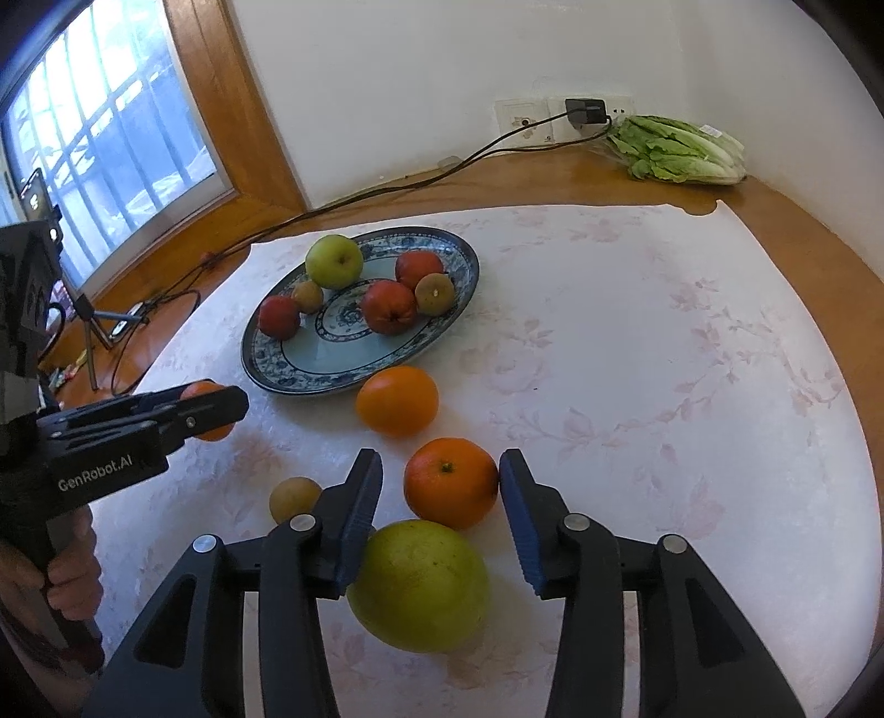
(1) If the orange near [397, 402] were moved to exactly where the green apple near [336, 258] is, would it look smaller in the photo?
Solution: yes
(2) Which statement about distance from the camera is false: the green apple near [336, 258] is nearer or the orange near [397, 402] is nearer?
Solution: the green apple is nearer
